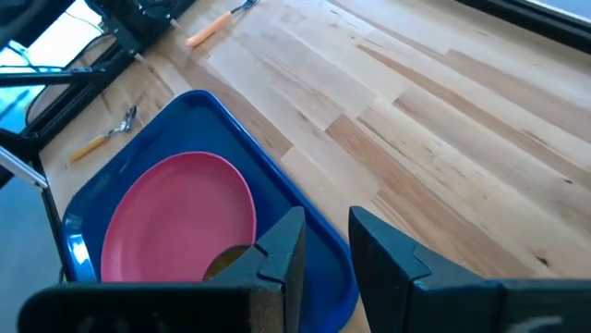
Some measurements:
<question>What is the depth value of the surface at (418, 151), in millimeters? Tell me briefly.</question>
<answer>About 378 mm.</answer>
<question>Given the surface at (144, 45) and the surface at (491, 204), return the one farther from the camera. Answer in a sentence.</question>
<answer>The surface at (144, 45) is farther.</answer>
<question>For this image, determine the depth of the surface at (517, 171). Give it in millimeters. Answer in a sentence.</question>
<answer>I'd estimate 331 mm.</answer>
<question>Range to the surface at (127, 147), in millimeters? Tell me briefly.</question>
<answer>Maybe 546 mm.</answer>
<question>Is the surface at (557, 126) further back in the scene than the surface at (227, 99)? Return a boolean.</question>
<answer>False</answer>
